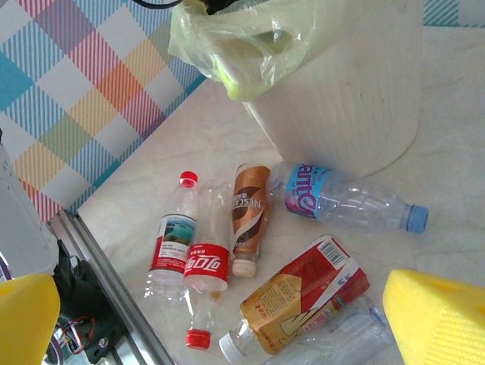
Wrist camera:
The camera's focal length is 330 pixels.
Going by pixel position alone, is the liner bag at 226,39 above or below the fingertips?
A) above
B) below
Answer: A
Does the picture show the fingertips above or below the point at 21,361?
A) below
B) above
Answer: B
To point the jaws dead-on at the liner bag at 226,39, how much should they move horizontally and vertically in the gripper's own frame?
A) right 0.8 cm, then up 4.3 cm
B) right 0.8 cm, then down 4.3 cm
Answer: A
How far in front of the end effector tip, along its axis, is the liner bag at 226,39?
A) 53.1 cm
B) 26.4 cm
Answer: B
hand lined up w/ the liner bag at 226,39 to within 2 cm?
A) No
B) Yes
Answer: A
